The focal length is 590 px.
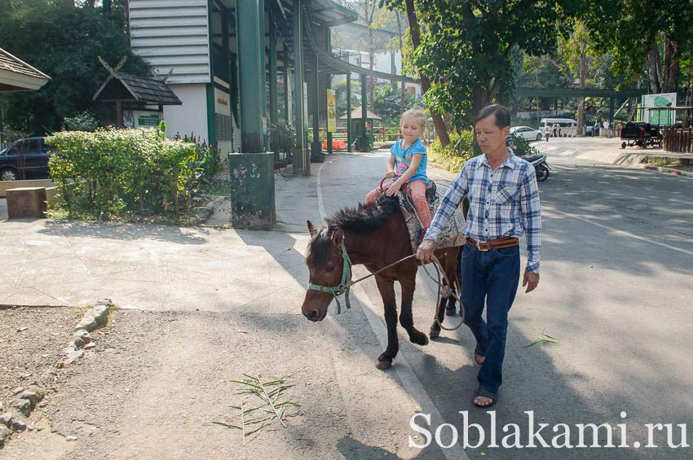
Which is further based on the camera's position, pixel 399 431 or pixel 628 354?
pixel 628 354

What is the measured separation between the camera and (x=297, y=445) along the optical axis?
3.56 m

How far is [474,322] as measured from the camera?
14.3 ft

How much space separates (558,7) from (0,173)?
1946 cm

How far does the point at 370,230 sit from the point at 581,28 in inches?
1252

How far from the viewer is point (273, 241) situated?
31.0 feet

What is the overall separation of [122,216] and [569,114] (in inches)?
2896

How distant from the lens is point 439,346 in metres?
5.21

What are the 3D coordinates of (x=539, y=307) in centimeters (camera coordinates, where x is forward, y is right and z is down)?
(627, 206, 83)

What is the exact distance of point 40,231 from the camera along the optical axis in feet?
30.1

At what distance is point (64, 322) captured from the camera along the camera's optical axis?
5.43m

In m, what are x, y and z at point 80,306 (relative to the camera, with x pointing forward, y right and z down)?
(5.87, -2.67, 0.77)

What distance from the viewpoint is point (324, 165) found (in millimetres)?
27984

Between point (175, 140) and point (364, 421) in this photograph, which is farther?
point (175, 140)

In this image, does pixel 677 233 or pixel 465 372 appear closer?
pixel 465 372

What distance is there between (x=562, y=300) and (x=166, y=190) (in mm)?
7014

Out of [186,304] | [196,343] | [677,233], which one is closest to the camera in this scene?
[196,343]

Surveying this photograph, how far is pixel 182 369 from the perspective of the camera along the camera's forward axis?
468cm

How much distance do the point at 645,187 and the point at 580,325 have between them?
43.2ft

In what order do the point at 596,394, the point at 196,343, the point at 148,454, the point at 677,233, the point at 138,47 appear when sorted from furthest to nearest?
the point at 138,47, the point at 677,233, the point at 196,343, the point at 596,394, the point at 148,454

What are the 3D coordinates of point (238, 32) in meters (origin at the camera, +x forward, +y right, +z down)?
(10.42, -1.92, -3.52)

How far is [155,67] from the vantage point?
19.7m

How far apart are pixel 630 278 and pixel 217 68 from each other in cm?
1838
